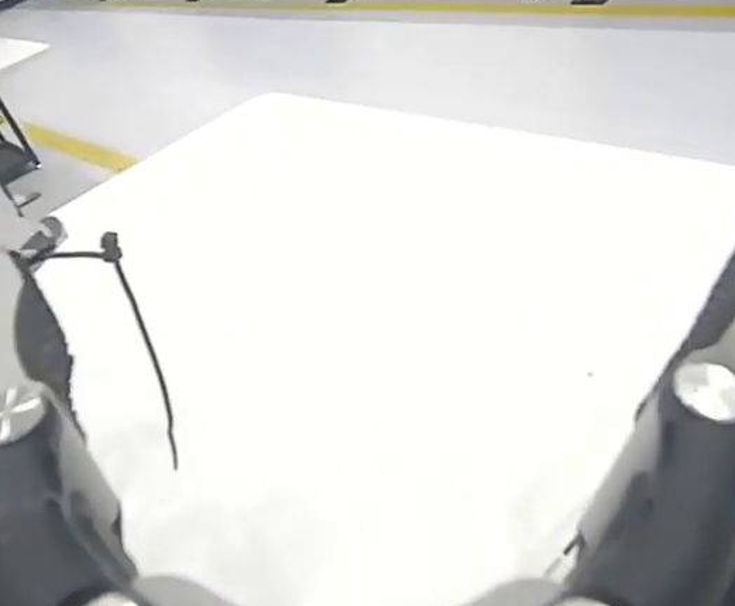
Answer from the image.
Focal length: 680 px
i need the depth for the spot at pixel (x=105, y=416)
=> The spot at pixel (x=105, y=416) sits about 0.42 metres away.
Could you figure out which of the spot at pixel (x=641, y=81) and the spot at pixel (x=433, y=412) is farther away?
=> The spot at pixel (x=641, y=81) lies farther out.
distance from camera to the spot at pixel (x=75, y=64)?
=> Estimated at 3.22 metres.
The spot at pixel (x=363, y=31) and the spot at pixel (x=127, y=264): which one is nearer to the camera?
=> The spot at pixel (x=127, y=264) sits closer.
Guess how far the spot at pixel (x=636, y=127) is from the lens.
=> It's about 1.65 metres away.
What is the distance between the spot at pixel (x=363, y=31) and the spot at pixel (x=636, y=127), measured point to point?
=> About 1.39 metres, straight-line.
